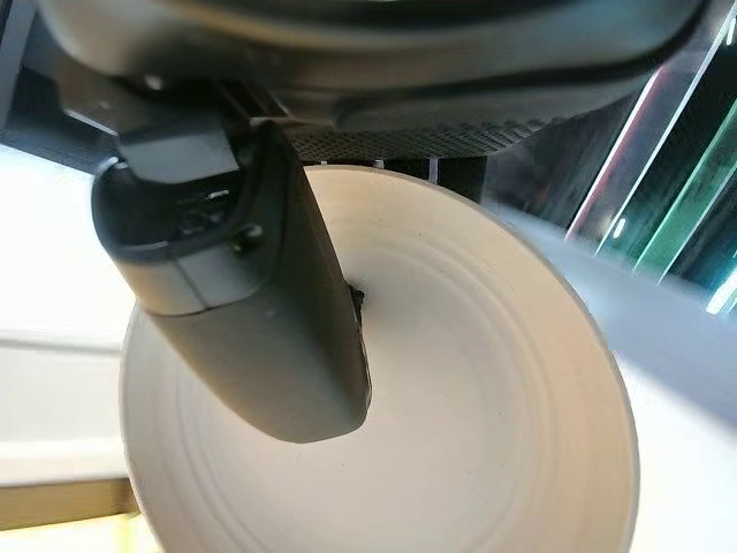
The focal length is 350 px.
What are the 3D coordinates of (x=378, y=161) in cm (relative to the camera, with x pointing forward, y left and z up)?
(9.8, -0.3, 3.6)

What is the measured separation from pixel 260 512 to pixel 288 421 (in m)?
0.095

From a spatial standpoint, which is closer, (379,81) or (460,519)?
(379,81)

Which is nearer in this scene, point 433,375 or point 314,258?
point 314,258

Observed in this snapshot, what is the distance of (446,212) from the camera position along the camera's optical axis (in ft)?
0.327

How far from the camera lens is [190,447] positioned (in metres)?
0.154

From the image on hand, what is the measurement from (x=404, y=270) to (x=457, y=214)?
3.2 cm

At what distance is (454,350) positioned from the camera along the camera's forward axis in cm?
13.1

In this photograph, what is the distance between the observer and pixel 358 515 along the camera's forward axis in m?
0.144

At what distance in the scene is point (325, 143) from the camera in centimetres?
6.8

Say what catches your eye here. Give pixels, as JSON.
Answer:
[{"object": "pale plate", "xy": [460, 403]}]

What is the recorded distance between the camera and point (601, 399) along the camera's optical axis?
4.09 inches

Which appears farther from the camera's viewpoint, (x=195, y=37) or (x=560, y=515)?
(x=560, y=515)

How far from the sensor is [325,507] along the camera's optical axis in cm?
14.7

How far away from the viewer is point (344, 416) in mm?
91

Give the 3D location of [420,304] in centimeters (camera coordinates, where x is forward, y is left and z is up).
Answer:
(12.9, -2.0, -0.6)

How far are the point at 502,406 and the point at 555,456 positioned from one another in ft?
0.075

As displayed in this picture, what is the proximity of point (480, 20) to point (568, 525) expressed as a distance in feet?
0.479
